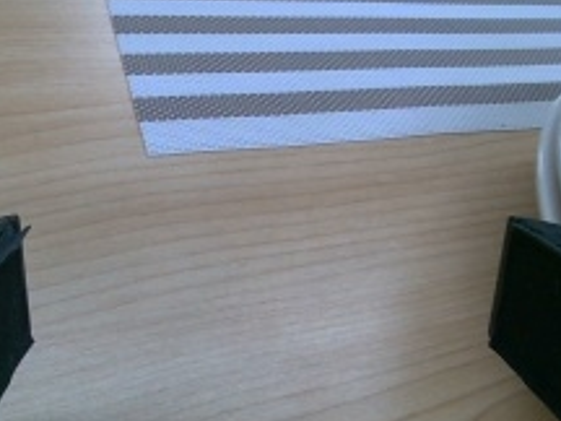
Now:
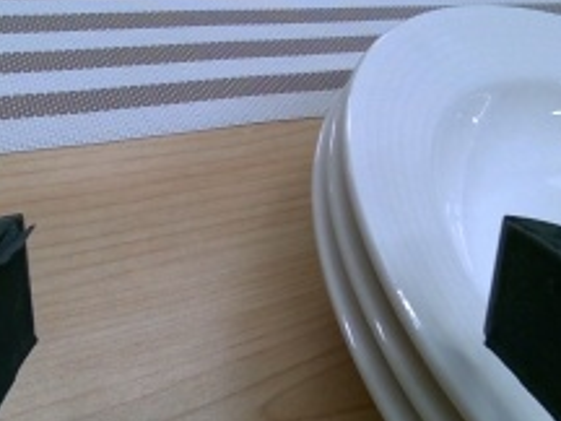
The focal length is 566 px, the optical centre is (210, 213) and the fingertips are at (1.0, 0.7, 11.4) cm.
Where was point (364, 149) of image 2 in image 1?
out of view
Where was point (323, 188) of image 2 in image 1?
[556, 197]
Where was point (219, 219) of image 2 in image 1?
[414, 229]
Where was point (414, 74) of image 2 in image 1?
out of view
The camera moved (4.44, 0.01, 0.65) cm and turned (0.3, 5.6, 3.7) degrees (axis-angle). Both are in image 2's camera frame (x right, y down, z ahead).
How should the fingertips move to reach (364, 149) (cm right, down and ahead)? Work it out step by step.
Same point in image 1: out of view, so can't triangulate
Estimated depth ≈ 13.4 cm
Right of the camera = (x - centre x) * depth / focal length = (364 - 210) * 13.4 / 566 = 3.6 cm
Down from the camera = (y - centre y) * depth / focal length = (149 - 213) * 13.4 / 566 = -1.5 cm
Offset = (right, down, depth) - fingertips = (3.6, -1.5, 13.4) - (1.0, 0.7, 11.4) = (2.6, -2.2, 2.0) cm
Is that point where the fingertips would close? no
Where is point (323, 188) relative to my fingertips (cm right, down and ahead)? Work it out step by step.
Same point in image 1: (556, 197)
Lens distortion: small
Corrected for the turn = (556, 197) rotated by (-0.3, -5.6, -3.7) degrees = (483, 181)
Shift in x = 483 - 323 = 160 px
Pixels from centre = 483 - 210 = 273 px
Depth = (focal length * move right - pixels from centre * move ahead) / shift = (566 * 4.44 - 273 * 0.65) / 160 = (2513.04 - 177.45) / 160 = 2335.59 / 160 = 14.6 cm
Right of the camera = (x - centre x) * depth / focal length = (323 - 210) * 14.6 / 566 = 2.9 cm
Down from the camera = (y - centre y) * depth / focal length = (188 - 213) * 14.6 / 566 = -0.6 cm
Offset = (right, down, depth) - fingertips = (2.9, -0.6, 14.6) - (1.0, 0.7, 11.4) = (1.9, -1.3, 3.2) cm
Is that point where the fingertips would close? no
